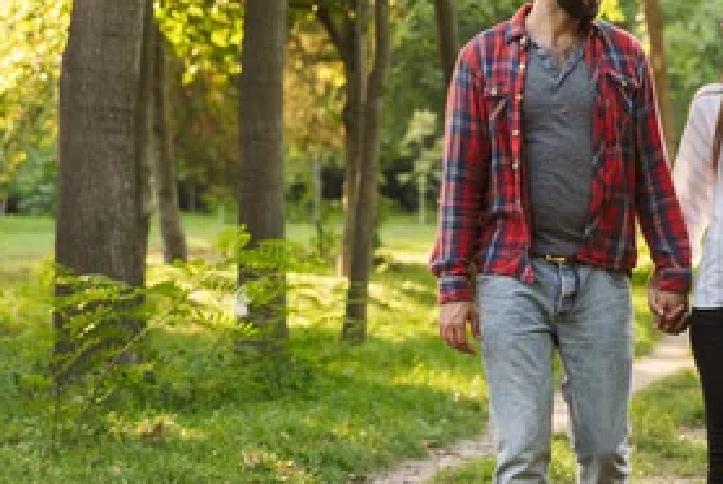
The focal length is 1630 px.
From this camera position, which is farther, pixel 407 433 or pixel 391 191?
pixel 391 191

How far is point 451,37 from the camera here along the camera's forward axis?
20.0m

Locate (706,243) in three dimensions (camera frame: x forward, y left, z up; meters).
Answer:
(5.46, -1.17, -0.01)

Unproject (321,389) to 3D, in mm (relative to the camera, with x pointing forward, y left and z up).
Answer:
(11897, 286, -1058)

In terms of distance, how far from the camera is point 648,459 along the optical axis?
9.66 m

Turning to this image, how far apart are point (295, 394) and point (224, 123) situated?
73.4 ft

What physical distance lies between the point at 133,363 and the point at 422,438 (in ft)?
6.48

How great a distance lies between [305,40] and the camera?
3160 centimetres

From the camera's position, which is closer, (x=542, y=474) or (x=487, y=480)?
(x=542, y=474)

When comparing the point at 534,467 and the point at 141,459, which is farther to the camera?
the point at 141,459

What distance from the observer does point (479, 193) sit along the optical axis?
5512mm

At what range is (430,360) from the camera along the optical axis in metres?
14.7

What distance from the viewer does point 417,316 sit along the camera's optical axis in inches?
759

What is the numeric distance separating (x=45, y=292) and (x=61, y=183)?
33.7 inches

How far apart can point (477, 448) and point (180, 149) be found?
84.7 ft

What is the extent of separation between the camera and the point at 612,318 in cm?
547

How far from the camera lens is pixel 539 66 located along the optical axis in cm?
542

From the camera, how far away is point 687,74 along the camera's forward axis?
50633 millimetres

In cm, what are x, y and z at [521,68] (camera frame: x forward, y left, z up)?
(539, -53, 58)

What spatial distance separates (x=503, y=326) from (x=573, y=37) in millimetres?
1011

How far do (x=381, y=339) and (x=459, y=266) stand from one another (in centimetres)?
1064

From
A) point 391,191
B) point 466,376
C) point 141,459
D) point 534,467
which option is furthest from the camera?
point 391,191

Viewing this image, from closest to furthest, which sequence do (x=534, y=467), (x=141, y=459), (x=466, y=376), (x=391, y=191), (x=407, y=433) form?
(x=534, y=467) → (x=141, y=459) → (x=407, y=433) → (x=466, y=376) → (x=391, y=191)
